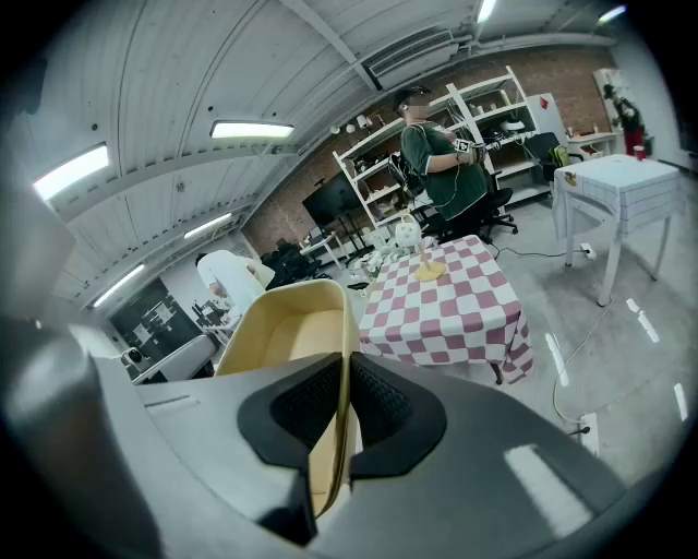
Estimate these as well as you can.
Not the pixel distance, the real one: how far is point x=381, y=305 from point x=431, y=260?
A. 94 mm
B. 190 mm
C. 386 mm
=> C
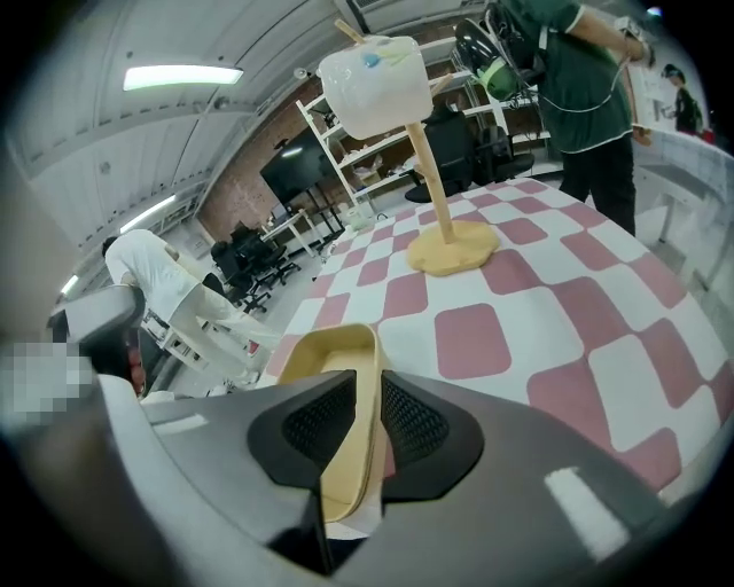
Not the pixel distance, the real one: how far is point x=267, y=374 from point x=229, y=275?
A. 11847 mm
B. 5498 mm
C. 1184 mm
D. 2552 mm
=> D
